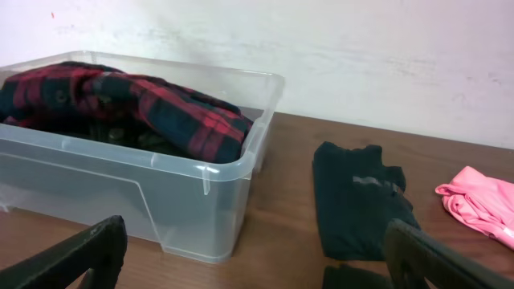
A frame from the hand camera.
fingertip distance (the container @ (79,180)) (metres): 0.219
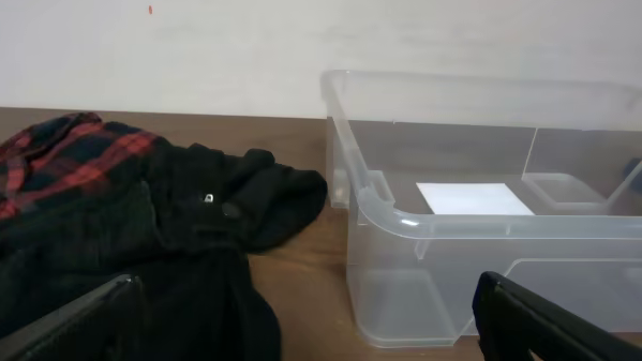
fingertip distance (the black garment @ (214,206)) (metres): 0.206
